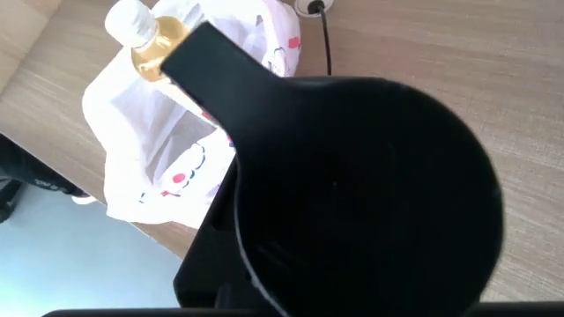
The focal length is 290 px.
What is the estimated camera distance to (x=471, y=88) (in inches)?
12.35

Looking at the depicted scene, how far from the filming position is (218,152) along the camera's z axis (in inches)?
11.92

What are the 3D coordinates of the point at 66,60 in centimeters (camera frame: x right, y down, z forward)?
(-42.4, -18.8, 56.2)

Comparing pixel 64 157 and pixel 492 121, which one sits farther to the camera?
pixel 64 157

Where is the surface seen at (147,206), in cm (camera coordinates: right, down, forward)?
(-14.6, 5.6, 31.2)

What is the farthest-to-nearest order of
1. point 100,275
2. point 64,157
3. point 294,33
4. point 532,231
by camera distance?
1. point 100,275
2. point 64,157
3. point 294,33
4. point 532,231

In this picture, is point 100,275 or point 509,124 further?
point 100,275

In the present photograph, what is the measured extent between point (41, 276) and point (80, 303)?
0.959 feet

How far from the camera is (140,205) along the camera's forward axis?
1.024 feet

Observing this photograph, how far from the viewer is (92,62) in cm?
53.3

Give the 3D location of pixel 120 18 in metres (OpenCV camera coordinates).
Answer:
(-0.139, -0.118, 0.246)

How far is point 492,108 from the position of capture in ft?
0.986

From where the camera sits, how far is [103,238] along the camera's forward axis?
1312mm

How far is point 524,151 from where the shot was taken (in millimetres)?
278

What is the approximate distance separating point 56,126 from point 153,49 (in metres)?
0.366

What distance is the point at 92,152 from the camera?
45.1 centimetres

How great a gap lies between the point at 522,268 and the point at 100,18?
2.503 ft

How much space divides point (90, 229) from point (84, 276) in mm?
208

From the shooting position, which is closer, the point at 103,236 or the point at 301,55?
the point at 301,55

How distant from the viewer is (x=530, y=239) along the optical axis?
10.00 inches

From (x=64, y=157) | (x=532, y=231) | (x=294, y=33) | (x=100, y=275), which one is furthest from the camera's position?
(x=100, y=275)

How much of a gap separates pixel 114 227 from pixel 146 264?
26.7 cm

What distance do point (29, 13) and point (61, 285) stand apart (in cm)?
121.8
